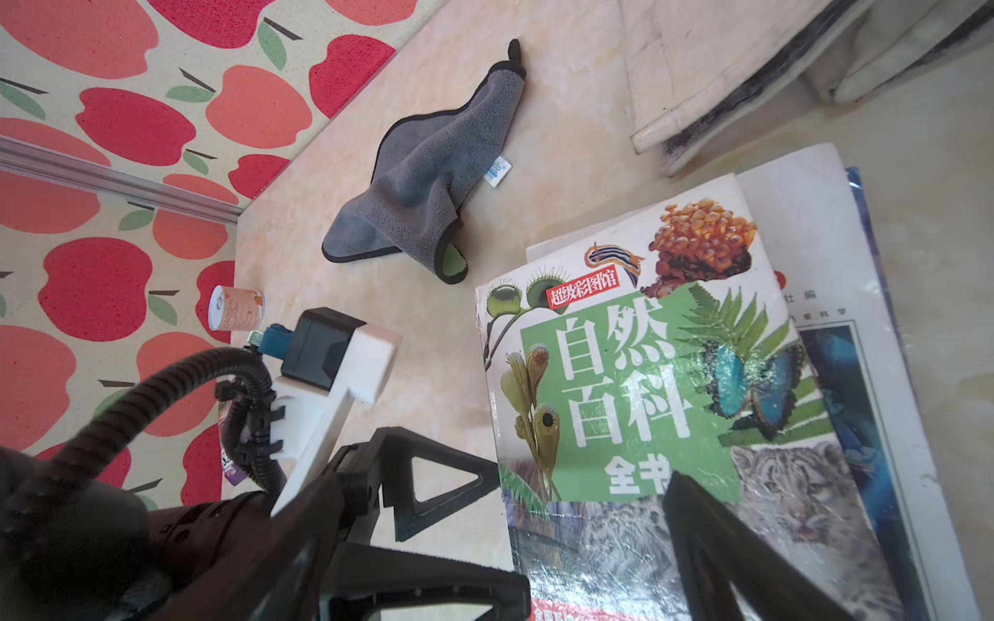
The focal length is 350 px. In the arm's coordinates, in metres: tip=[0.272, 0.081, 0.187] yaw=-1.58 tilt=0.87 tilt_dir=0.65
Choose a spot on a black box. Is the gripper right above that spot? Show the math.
Black box: pixel (323, 350)
Going straight down, the gripper lands at: (622, 441)
Offset right in the image: about -0.089 m
Offset up in the image: about 0.041 m
Image right, in the arm's axes = (cos(yaw), sin(yaw)) = (cos(-1.58), sin(-1.58)) = (-0.009, -1.000)
Image up, in the arm's axes = (-sin(yaw), cos(yaw)) = (1.000, -0.009)
Move = offset right * image right + offset up * image up = -0.089 * (-0.009, -1.000) + 0.041 * (1.000, -0.009) = (0.042, 0.089) m
Goal = tip + move = (0.272, 0.081) + (0.042, 0.089) = (0.314, 0.170) m
Length of the move = sqrt(0.042^2 + 0.089^2) = 0.098 m
Lined up (within 0.02 m)? 0.098 >= 0.02, so no
